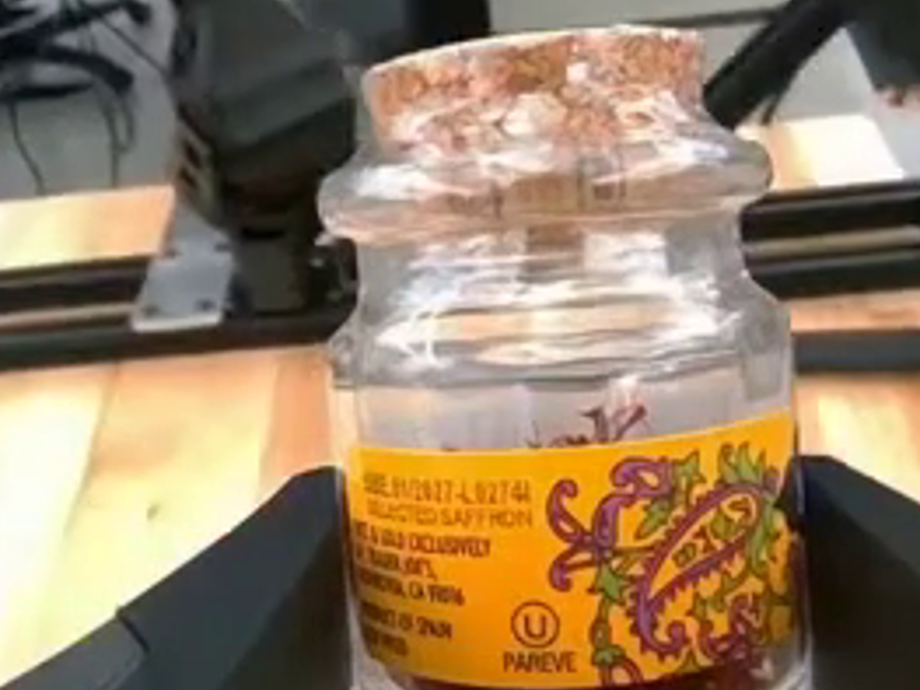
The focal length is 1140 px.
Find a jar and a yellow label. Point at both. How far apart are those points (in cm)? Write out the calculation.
Jar: pixel (561, 352), depth: about 8.2 cm
Yellow label: pixel (568, 565), depth: about 8.2 cm
Difference in the image plane: about 1.5 cm
Depth difference = 8.2 - 8.2 = 0.0 cm
Distance = sqrt(difference in the image plane^2 + depth difference^2) = sqrt(1.5^2 + 0.0^2) = 1.5 cm
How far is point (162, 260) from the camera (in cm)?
65.5
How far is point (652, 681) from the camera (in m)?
0.083
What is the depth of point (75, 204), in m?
0.759
